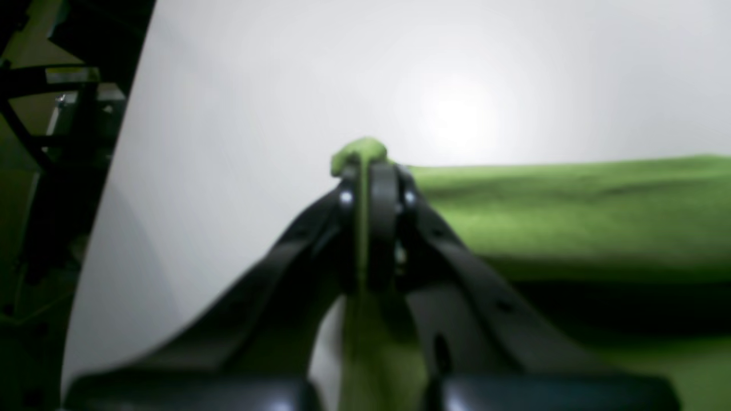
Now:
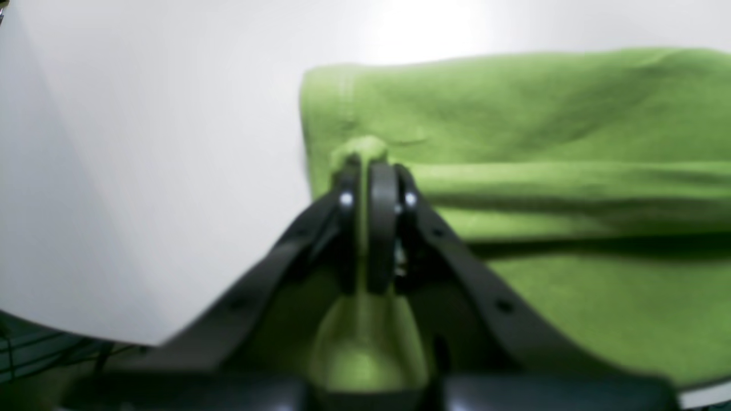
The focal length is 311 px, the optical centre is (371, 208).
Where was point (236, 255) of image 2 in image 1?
out of view
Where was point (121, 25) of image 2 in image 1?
[208, 224]
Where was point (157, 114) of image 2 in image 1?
hidden
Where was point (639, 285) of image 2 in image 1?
out of view
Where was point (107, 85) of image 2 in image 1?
[194, 272]
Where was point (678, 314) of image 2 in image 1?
out of view
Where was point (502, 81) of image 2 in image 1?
hidden
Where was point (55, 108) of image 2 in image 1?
[153, 287]
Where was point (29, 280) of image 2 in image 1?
out of view
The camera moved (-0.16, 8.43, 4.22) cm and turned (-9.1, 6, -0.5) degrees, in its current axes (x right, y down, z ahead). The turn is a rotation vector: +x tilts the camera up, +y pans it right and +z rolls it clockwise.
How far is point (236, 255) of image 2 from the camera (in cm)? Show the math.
In image 1: out of view, so can't triangulate
Depth ≈ 16.3 cm
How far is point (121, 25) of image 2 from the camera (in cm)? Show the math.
In image 1: (208, 224)
Lens distortion: small
Without the rotation = (208, 224) rotated by (9.1, -6, 0.5) degrees = (163, 172)
Disparity in y = 172 - 25 = 147 px
Pixels from centre = 172 - 208 = -36 px
Depth = (focal length * move down - pixels from centre * move ahead) / disparity = (311 * 8.43 - (-36) * 4.22) / 147 = (2621.73 - (-151.92)) / 147 = 2773.65 / 147 = 18.9 cm
